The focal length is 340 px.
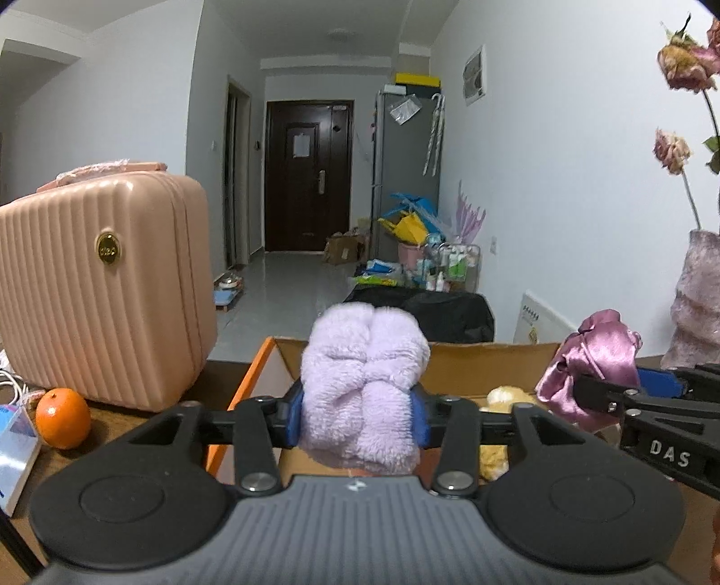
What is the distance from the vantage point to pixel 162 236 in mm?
246

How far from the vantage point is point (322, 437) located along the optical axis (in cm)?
11.8

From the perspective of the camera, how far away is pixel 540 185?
45.22 inches

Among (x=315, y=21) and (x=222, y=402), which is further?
(x=315, y=21)

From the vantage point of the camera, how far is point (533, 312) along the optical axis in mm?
1200

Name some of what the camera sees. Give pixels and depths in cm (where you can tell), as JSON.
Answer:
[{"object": "fluffy lilac cloth", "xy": [362, 360], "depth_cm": 14.3}, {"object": "blue-white packet", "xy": [14, 450]}, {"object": "pink ribbed suitcase", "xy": [99, 288], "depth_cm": 22.9}]

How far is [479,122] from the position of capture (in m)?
1.722

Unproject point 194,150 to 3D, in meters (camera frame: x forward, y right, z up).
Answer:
(2.208, -1.279, 1.176)

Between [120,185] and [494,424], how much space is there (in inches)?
11.37

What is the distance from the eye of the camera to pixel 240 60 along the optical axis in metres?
2.755

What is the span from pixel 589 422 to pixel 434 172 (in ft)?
9.147

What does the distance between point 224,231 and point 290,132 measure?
183.6 cm

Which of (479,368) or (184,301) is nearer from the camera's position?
(184,301)

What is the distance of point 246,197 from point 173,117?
1.580m

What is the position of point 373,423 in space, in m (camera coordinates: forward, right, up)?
(0.121, 0.006, -0.046)

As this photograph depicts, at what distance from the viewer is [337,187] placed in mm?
4343

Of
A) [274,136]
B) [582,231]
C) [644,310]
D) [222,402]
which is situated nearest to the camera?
[222,402]

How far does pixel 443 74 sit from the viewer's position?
7.710 ft
